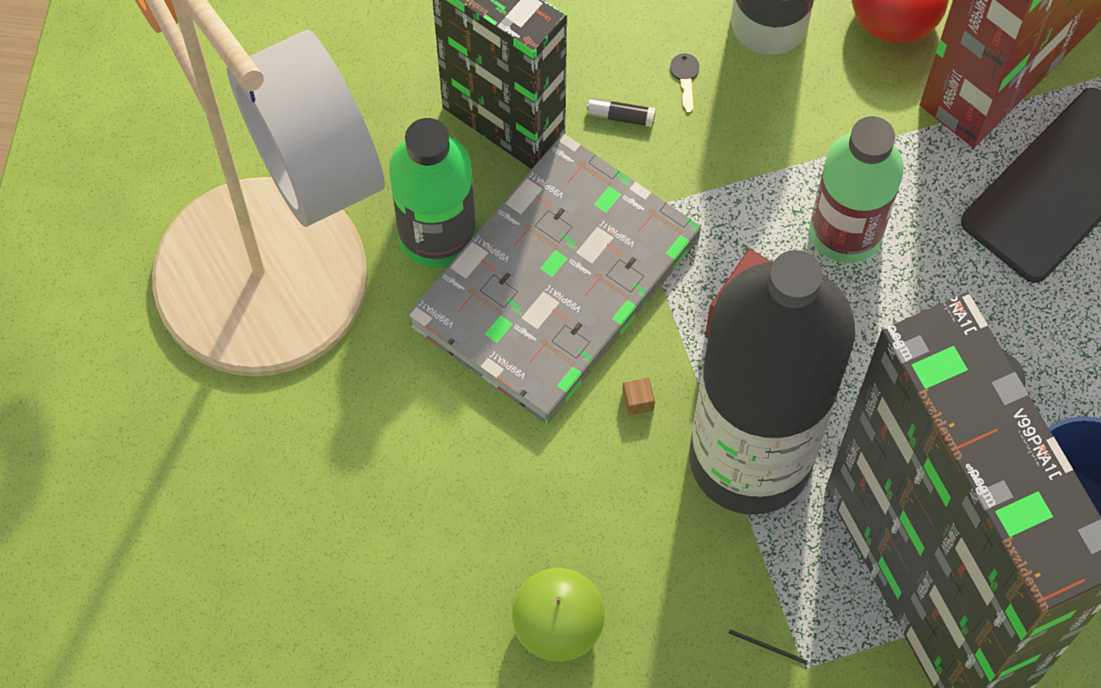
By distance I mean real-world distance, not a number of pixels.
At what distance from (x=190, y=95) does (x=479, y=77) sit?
0.793 feet

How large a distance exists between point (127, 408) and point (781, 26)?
55.7cm

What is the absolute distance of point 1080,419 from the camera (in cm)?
147.2

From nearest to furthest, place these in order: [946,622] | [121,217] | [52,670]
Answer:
[946,622]
[52,670]
[121,217]

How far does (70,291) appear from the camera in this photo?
1615 mm

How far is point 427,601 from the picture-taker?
5.005 feet

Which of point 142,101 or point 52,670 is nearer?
point 52,670

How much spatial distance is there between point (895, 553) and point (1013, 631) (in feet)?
0.570

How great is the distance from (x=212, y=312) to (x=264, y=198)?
0.320ft

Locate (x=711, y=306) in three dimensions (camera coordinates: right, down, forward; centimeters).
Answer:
(11.3, -2.6, 154.8)

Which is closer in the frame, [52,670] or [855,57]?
[52,670]

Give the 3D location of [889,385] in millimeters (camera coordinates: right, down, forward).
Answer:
(202, 25, 1319)

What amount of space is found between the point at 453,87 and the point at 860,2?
312 mm

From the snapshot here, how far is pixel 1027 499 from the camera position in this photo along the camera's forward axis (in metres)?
1.250

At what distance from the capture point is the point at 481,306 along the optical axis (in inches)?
62.50

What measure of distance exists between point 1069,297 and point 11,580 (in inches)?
30.74

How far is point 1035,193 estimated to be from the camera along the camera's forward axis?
1637 millimetres

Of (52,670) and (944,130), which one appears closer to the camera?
(52,670)

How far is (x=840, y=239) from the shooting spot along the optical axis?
5.219 ft

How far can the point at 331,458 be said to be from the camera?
1566mm

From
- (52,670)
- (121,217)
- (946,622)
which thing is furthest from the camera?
(121,217)

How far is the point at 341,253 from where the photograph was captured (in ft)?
5.288

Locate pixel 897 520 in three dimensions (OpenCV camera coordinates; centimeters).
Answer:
(22.2, 11.3, 141.9)
